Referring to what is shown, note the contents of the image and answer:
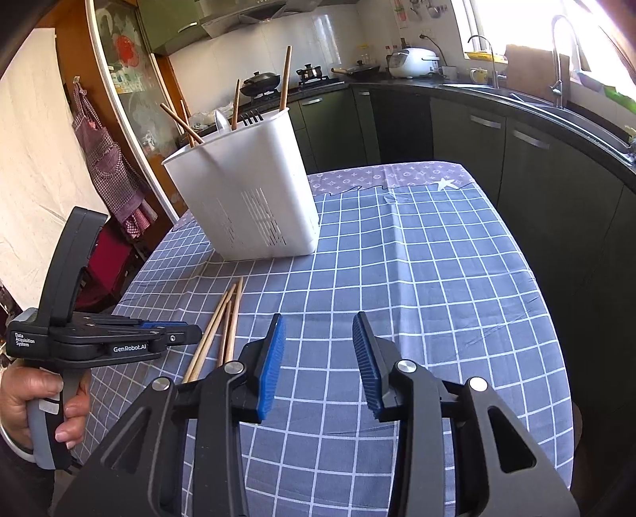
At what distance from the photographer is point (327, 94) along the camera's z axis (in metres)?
1.401

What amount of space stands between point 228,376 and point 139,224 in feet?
4.793

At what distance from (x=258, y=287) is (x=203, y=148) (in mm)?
158

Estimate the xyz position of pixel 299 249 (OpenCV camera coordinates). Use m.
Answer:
(-0.018, -0.015, 0.276)

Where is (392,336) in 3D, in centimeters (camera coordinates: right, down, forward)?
(6.1, 5.9, 18.4)

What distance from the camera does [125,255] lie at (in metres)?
1.153

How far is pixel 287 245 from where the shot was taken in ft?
0.899

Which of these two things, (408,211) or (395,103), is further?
(395,103)

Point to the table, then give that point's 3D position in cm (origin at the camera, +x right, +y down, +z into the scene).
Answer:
[437,254], at (12.6, -0.8, 23.2)

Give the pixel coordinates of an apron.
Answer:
(107, 158)

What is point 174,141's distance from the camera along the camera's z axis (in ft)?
4.441

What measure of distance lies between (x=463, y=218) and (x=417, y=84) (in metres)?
0.948

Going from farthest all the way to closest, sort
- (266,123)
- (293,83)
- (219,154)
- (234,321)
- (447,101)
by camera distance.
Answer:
(293,83), (447,101), (234,321), (219,154), (266,123)

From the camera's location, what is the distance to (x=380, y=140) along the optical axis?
1.413 meters

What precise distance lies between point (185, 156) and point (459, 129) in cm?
88.0

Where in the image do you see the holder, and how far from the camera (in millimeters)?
(247, 191), 226 millimeters

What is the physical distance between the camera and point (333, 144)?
1.676m

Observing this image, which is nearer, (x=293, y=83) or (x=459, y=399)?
(x=459, y=399)

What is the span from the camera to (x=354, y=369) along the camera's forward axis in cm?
17.4

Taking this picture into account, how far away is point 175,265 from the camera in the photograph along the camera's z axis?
1.151 feet
